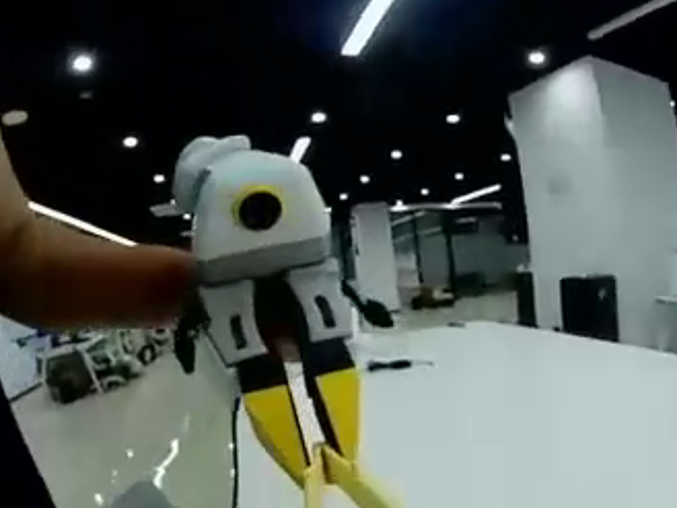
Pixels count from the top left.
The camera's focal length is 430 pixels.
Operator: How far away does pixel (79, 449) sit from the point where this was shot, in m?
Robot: 3.20 meters
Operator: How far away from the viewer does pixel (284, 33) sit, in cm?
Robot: 293 centimeters
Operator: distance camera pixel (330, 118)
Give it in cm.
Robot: 446 centimeters
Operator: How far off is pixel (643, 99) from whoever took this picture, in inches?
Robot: 104 inches
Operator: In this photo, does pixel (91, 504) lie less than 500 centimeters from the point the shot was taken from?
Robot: yep
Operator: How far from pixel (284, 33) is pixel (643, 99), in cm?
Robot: 270 centimeters
